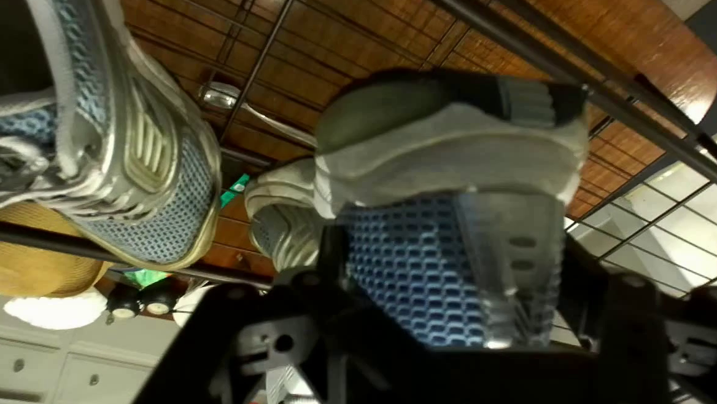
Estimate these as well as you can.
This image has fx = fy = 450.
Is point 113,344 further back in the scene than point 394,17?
Yes.
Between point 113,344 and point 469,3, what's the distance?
191.6 centimetres
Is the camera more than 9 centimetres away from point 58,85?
Yes.
